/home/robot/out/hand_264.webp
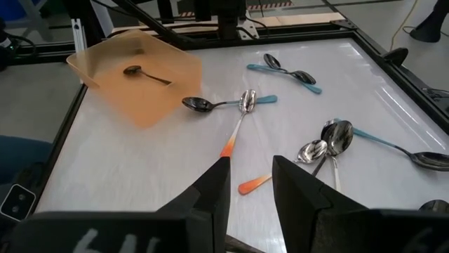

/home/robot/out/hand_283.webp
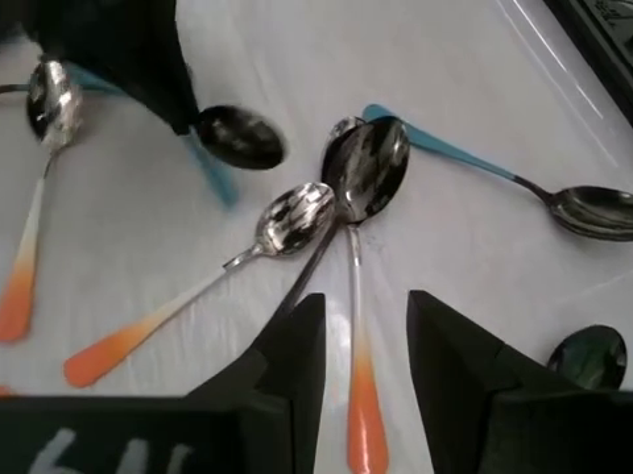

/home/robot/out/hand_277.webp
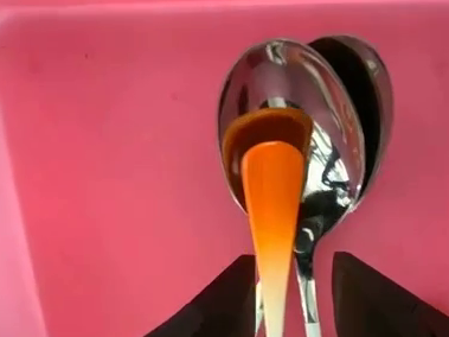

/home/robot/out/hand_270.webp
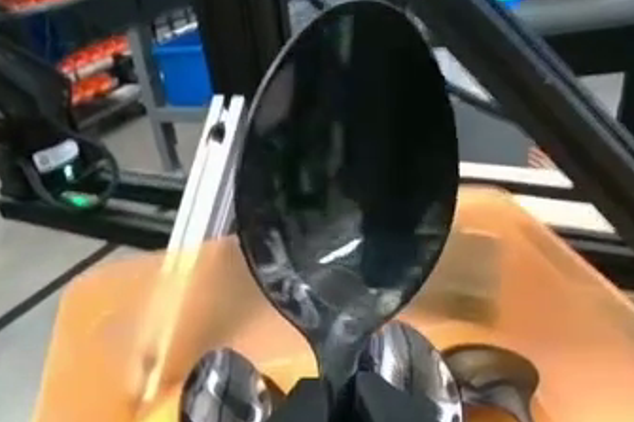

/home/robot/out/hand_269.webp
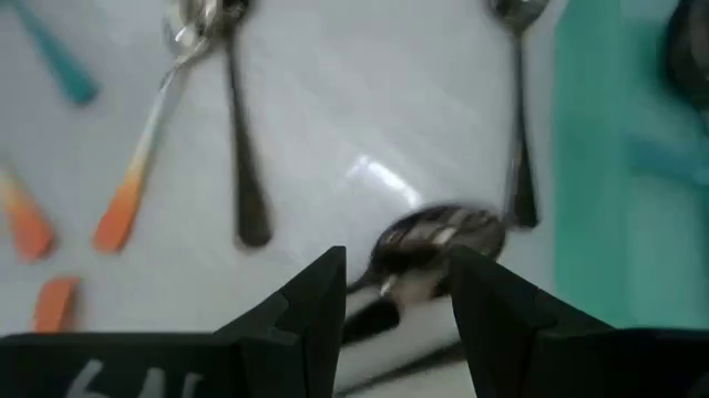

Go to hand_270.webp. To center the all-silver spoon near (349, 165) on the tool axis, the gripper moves 4 mm right and 39 mm up.
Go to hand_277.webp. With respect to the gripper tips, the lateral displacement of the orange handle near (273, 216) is 6 mm left.
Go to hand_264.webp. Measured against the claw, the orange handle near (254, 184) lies right.
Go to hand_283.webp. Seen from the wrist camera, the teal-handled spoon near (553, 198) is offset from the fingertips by 143 mm right.
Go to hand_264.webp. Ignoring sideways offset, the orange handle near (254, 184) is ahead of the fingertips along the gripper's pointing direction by 212 mm.
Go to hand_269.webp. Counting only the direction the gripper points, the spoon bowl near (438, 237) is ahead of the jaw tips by 51 mm.
